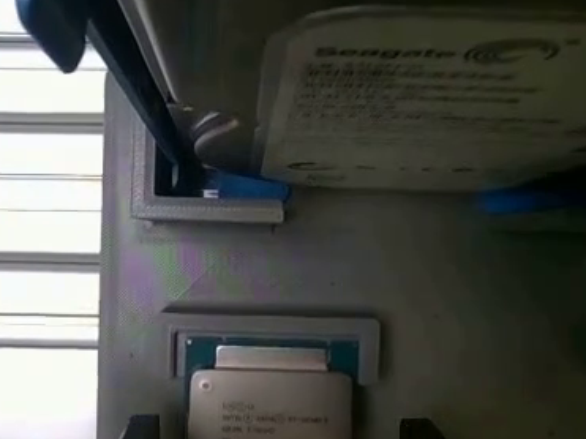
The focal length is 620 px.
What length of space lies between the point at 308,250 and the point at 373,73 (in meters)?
0.107

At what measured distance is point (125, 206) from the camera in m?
0.168

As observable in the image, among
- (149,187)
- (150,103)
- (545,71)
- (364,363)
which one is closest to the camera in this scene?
(545,71)

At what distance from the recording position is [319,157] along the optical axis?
0.382ft

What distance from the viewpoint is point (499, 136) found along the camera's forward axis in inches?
3.79

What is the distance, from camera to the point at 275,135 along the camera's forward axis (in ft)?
0.320

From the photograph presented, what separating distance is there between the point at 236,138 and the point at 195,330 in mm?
74

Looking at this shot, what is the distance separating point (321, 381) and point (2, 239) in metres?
0.099

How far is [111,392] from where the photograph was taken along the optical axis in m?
0.166

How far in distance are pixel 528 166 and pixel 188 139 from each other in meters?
0.065

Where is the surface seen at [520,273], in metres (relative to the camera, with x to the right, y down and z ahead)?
(0.062, 0.015, 0.176)

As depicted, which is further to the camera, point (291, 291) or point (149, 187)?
point (291, 291)

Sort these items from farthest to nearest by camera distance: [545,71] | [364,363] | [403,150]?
[364,363] > [403,150] > [545,71]

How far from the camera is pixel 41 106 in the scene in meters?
0.174

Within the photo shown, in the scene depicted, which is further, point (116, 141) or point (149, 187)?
point (116, 141)

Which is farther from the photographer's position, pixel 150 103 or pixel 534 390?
pixel 534 390

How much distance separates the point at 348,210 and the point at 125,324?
6.9 cm

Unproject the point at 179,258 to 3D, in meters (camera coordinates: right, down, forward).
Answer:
(-0.031, 0.011, 0.168)

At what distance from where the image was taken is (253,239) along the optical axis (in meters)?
0.170

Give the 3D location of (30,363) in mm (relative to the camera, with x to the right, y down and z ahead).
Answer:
(-76, 42, 172)

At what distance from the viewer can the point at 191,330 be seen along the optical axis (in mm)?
160

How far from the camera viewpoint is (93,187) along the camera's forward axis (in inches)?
6.86
